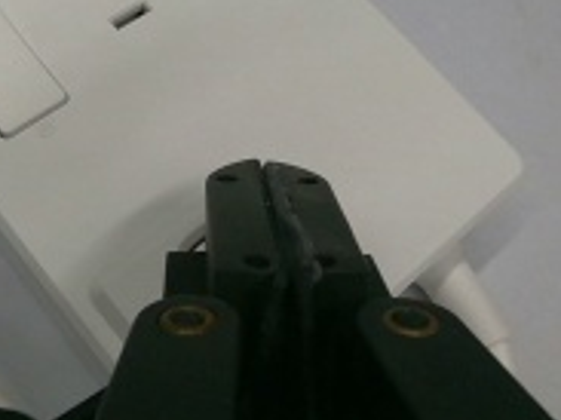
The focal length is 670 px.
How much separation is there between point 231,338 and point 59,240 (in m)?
0.05

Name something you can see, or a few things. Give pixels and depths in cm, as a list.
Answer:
- power strip (182,44): 12.2 cm

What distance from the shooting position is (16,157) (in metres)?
0.11

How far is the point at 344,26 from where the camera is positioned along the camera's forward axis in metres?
0.13

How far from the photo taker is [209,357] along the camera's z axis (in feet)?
0.22

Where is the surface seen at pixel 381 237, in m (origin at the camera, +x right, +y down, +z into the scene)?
(0.017, 0.005, 0.115)

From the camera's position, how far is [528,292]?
5.83 inches

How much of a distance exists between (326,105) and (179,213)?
0.03 metres

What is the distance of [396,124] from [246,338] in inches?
2.35

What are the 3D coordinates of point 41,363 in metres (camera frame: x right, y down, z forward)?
(-0.045, 0.029, 0.121)

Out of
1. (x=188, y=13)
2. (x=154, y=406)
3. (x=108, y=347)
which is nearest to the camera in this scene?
(x=154, y=406)

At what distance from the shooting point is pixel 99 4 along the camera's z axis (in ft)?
0.40

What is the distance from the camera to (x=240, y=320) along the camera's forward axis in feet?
0.24

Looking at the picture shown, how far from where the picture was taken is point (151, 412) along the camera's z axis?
6.0cm

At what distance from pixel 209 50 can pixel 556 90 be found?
0.309 ft

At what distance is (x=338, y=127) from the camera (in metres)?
0.12

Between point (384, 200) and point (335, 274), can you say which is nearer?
point (335, 274)

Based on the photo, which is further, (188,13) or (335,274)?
(188,13)
